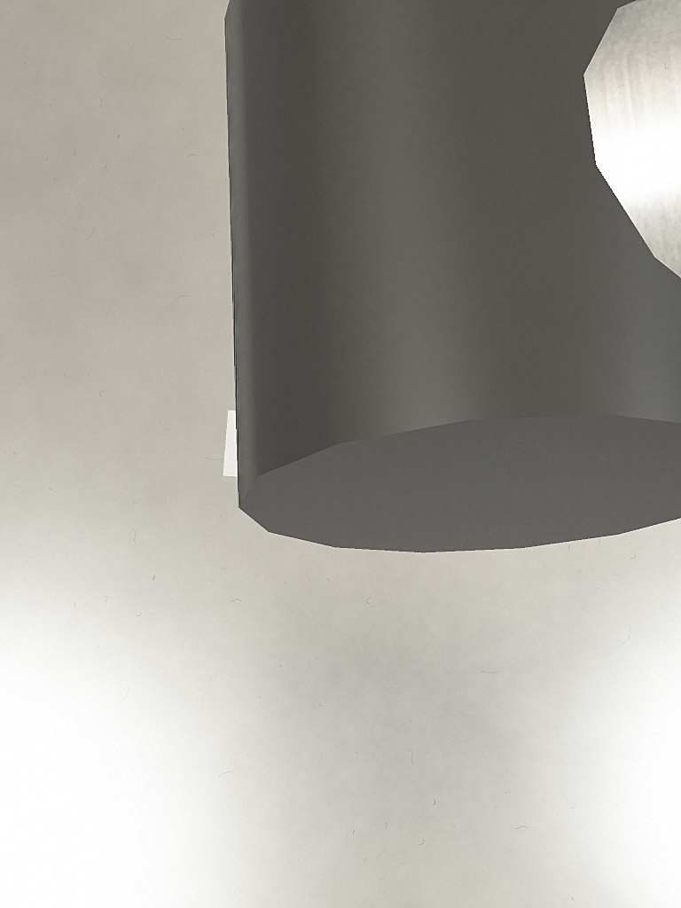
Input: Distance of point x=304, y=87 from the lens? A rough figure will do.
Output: 26 centimetres.
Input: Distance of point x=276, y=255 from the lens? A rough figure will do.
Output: 26 centimetres.
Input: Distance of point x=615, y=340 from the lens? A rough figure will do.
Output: 23 centimetres.
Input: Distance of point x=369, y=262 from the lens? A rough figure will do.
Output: 24 centimetres.
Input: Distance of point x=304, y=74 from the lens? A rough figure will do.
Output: 26 centimetres.
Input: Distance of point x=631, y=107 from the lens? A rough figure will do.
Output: 24 centimetres.
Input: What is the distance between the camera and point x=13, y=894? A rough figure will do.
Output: 75 centimetres.
